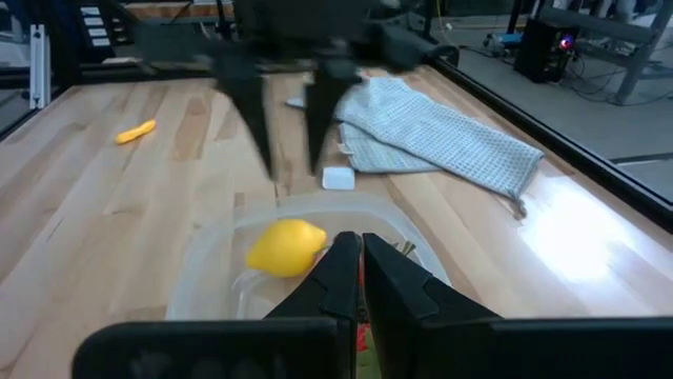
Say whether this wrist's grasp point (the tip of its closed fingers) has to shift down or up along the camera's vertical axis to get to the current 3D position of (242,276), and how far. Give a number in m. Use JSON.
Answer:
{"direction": "down", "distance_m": 0.054}

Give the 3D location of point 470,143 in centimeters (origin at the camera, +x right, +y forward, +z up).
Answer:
(18.3, 45.5, 5.9)

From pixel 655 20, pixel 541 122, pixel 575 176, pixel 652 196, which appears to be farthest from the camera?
pixel 655 20

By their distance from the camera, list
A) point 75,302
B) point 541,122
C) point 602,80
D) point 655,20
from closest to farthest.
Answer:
point 75,302 < point 541,122 < point 655,20 < point 602,80

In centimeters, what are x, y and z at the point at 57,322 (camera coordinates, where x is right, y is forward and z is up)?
(-20.1, 24.6, -9.8)

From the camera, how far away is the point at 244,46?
212mm

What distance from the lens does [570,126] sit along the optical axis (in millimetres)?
2533

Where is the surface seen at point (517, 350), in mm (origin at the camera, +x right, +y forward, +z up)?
(19, 35, -17)

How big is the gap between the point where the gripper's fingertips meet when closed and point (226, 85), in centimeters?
15.1

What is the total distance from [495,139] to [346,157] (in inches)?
8.00

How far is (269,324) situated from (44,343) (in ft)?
0.954

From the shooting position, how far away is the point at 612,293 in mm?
270

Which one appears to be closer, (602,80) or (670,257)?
(670,257)

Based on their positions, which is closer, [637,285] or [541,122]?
[637,285]

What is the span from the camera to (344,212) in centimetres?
34.8

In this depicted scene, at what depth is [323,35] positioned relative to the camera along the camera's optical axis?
20.7 cm

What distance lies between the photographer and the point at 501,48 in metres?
3.905

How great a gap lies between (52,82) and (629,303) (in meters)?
0.869

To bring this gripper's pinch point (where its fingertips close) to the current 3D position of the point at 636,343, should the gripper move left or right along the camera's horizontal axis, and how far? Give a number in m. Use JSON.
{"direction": "right", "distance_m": 0.021}

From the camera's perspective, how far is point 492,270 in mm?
288

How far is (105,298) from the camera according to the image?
0.263m

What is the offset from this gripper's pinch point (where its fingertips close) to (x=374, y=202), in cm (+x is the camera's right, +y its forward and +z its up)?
(3.3, 25.2, 0.3)

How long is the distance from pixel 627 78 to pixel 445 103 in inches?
129.95

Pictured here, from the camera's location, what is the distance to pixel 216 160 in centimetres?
42.9

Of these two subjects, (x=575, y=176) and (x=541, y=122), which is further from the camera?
(x=541, y=122)

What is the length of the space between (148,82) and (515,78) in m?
3.561

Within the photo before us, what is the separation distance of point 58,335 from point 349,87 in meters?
0.265
